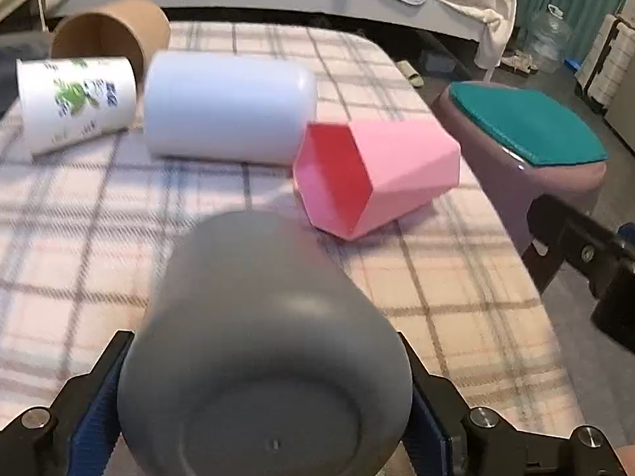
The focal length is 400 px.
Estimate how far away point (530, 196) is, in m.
0.414
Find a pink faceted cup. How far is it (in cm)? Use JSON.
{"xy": [375, 186], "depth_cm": 18.7}
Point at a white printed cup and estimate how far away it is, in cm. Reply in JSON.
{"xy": [78, 104], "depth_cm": 23.6}
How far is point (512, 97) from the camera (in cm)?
51.5
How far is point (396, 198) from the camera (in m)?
0.205
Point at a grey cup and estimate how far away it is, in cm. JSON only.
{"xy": [267, 375], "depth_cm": 7.5}
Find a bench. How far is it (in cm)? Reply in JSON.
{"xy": [12, 258], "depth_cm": 20.1}
